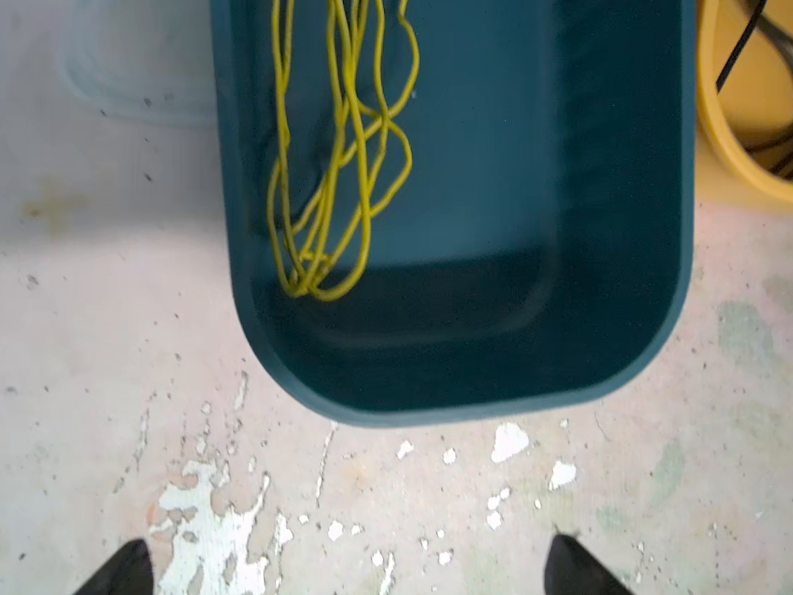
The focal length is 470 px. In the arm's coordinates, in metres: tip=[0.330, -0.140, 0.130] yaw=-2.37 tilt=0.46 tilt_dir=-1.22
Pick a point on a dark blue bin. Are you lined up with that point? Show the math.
Dark blue bin: pixel (514, 305)
Spot straight below the gripper: (287, 391)
Gap right in the picture ~ 0.108 m
Gap up in the picture ~ 0.035 m
Picture right, in the arm's axes = (cos(yaw), sin(yaw)) = (cos(-2.37), sin(-2.37)) = (-0.717, -0.697)
Picture up, in the arm's axes = (-sin(yaw), cos(yaw)) = (0.697, -0.717)
Move = gap right * picture right + gap up * picture up = 0.108 * (-0.717, -0.697) + 0.035 * (0.697, -0.717) = (-0.053, -0.100) m
New position = tip + move = (0.330, -0.140) + (-0.053, -0.100) = (0.277, -0.240) m
Distance to move = sqrt((-0.053)**2 + (-0.100)**2) = 0.113 m
Lined up (within 0.02 m)? 0.113 >= 0.02, so no
